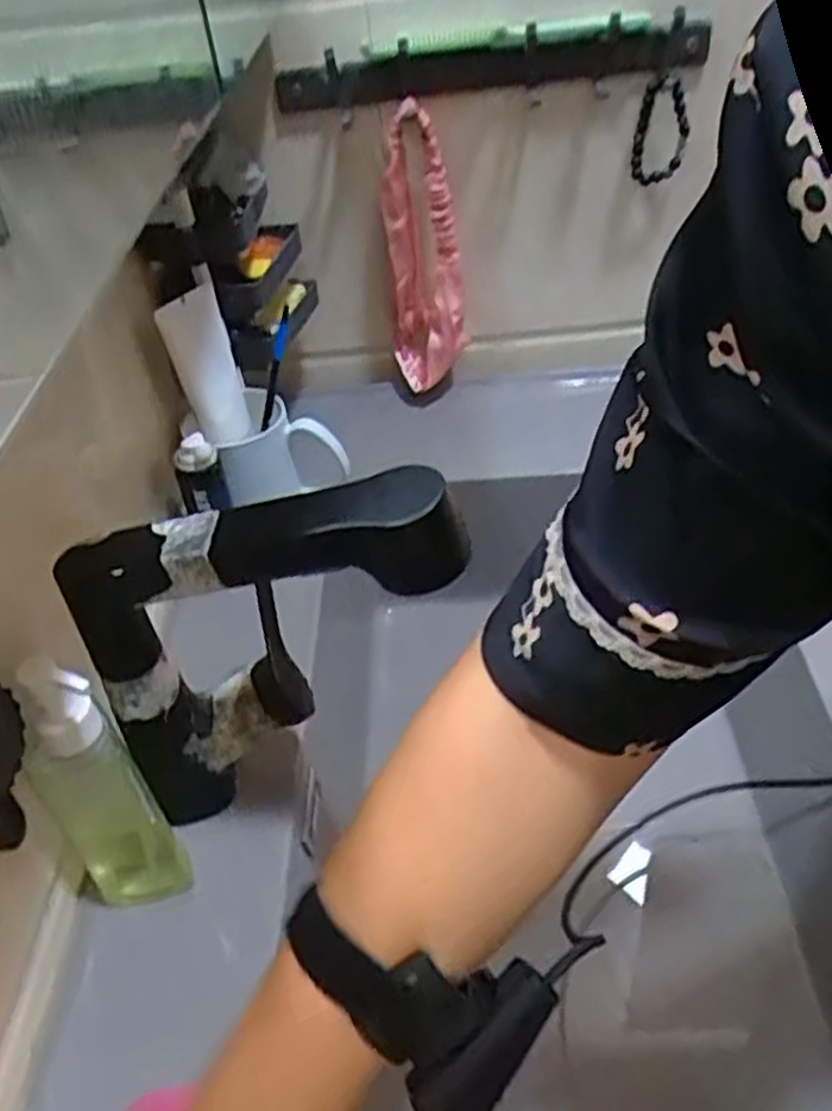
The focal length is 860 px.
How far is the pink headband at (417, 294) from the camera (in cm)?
72.7
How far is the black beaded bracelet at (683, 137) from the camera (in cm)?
70.3
